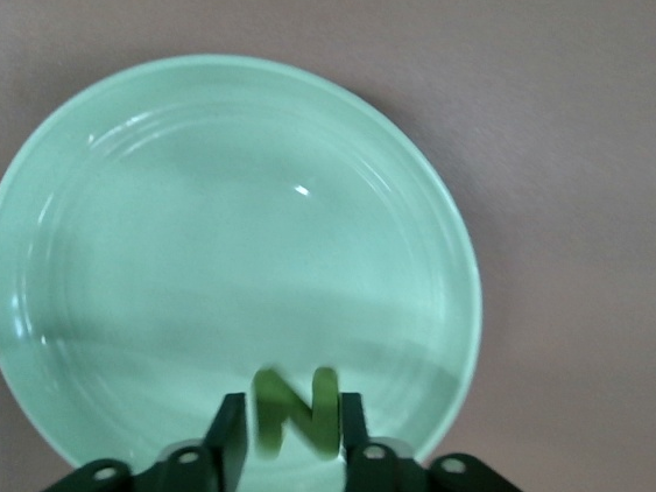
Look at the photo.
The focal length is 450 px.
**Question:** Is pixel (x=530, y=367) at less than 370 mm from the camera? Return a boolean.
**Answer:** True

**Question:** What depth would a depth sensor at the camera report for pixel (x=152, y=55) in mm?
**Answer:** 175 mm.

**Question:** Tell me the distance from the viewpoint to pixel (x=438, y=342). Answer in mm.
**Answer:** The camera is 183 mm from pixel (x=438, y=342).

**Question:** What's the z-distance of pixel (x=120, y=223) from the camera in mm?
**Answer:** Close to 186 mm.

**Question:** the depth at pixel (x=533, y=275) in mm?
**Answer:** That's 187 mm.

